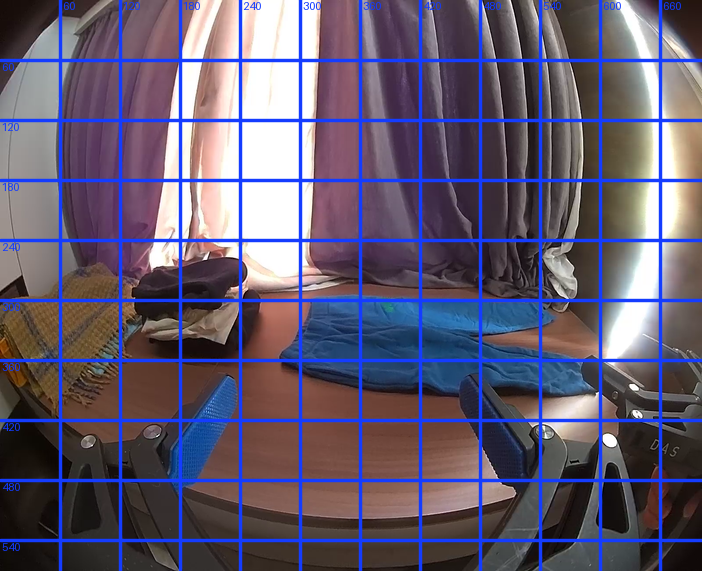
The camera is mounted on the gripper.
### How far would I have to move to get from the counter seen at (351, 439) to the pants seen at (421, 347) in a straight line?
9.3 in.

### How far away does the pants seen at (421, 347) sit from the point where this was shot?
19.5 in.

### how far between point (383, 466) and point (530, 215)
26.6 in.

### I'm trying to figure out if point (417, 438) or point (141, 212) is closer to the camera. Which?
Point (417, 438).

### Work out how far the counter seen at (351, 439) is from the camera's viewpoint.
13.0 in.

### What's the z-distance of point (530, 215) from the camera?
22.5 in.

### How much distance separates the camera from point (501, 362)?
17.9 in.

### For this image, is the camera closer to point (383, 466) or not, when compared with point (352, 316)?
Yep.

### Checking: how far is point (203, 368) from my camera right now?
17.4 in.

